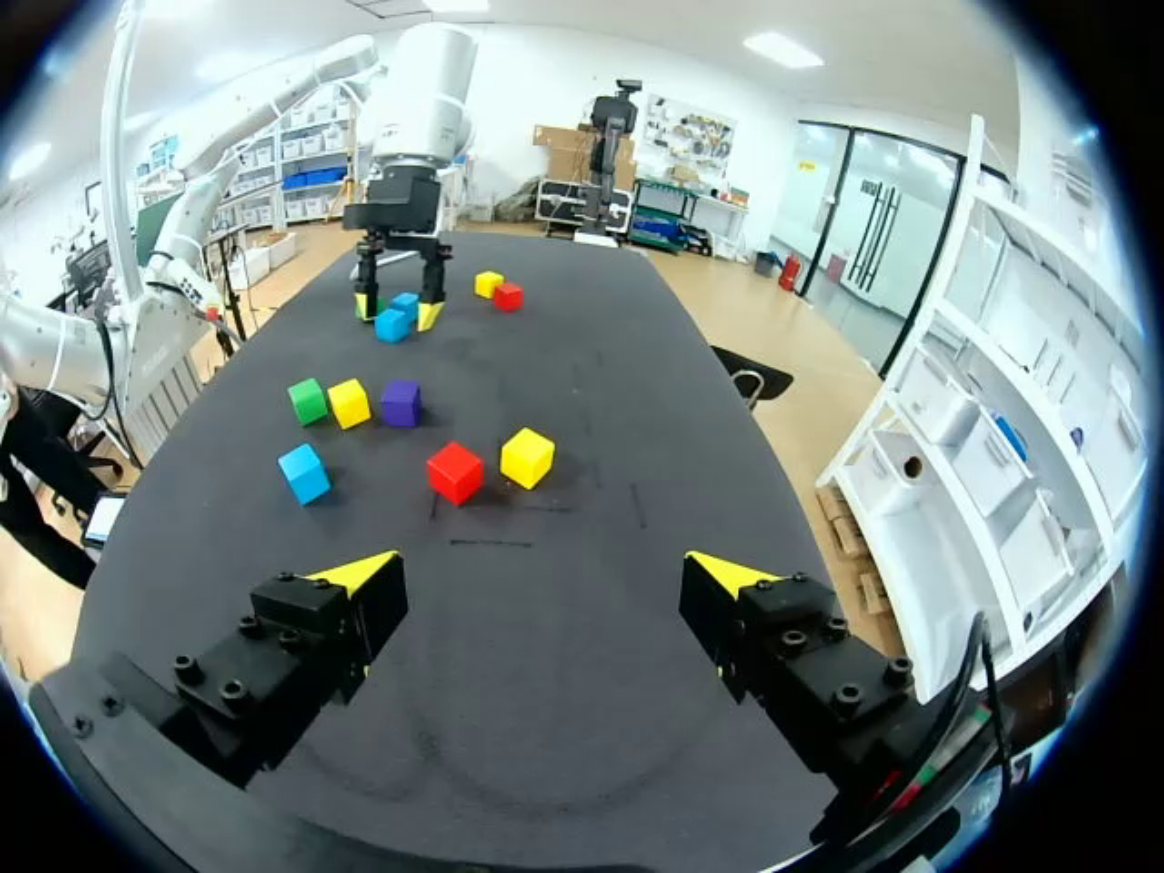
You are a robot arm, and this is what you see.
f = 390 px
Could you estimate how far the green cube near (310, 399) is from the camera? Reply in plain English.
The depth is 30.4 centimetres.
2.9 centimetres wide hole, the red cube near (455, 468) pass or not
(yes/no)
No.
